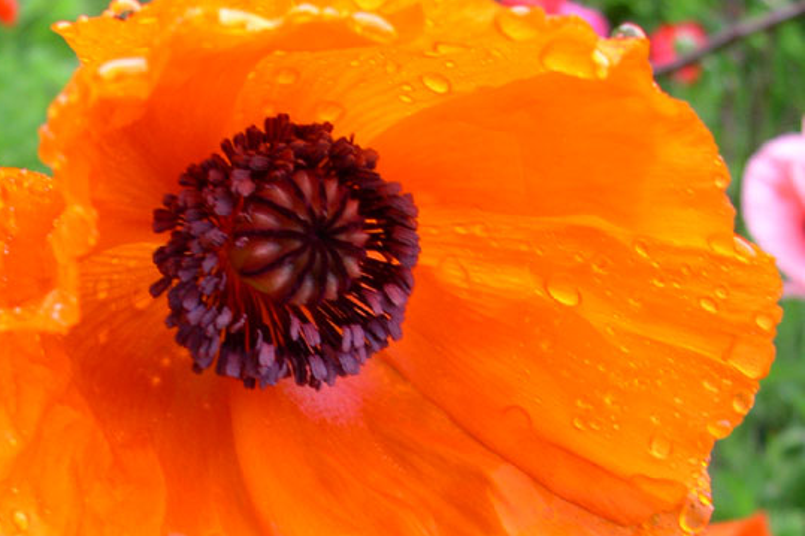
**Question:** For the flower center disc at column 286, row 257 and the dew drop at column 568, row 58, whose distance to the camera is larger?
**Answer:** The flower center disc, I'd say.

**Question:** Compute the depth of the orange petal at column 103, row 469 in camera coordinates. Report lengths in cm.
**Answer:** The depth is 22.6 cm.

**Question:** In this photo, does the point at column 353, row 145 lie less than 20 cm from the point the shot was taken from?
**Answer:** Nope

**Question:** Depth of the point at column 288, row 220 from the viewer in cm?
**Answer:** It's roughly 25.6 cm from the lens.

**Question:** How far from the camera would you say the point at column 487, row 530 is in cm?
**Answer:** Estimated at 24.2 cm.

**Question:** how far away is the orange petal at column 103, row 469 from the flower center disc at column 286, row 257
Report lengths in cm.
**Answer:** Just about 4.8 cm.

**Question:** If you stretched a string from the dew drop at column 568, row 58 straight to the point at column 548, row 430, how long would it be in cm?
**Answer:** They're about 5.8 cm apart.

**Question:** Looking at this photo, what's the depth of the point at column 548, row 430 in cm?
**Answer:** I'd say 24.5 cm.

